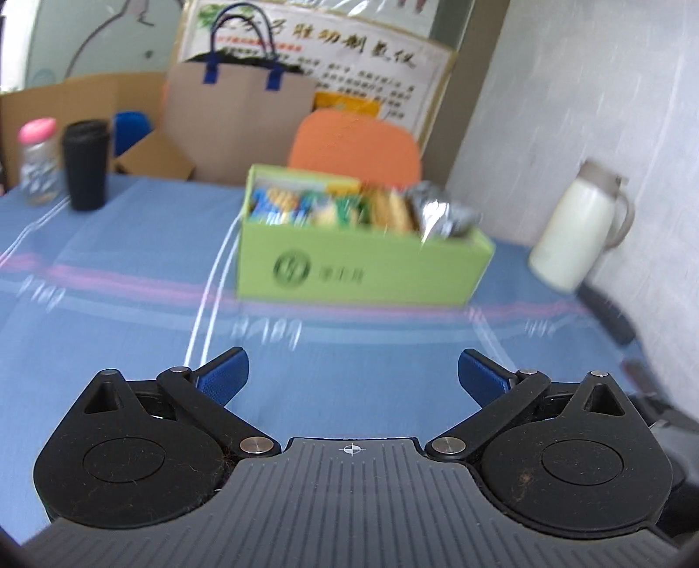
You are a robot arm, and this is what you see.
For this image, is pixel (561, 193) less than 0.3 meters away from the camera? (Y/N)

N

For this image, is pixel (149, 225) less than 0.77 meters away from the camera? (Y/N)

Y

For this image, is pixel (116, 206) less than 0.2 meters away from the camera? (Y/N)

N

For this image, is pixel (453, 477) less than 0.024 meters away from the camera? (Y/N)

N

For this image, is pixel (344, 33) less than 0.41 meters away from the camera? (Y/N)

N

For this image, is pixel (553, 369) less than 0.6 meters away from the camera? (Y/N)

Y

